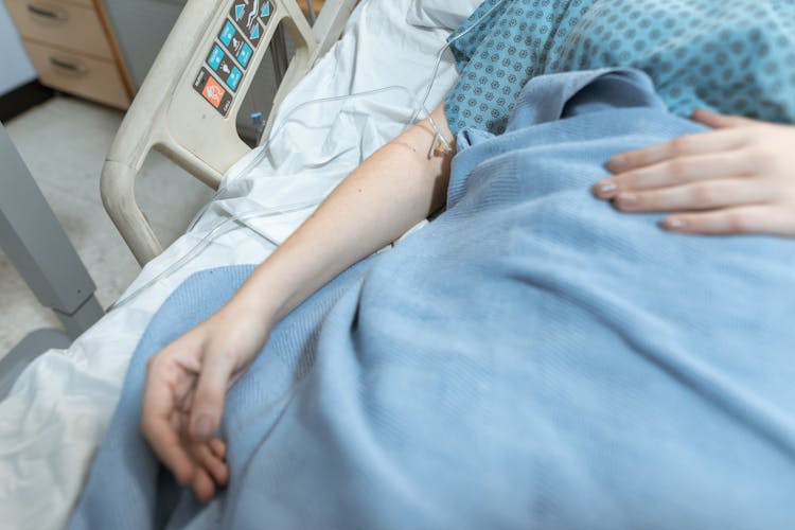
<question>What's the distance to the cabinet drawer near (x=78, y=74) from the camera position, in feet?</question>
<answer>Roughly 6.4 ft.</answer>
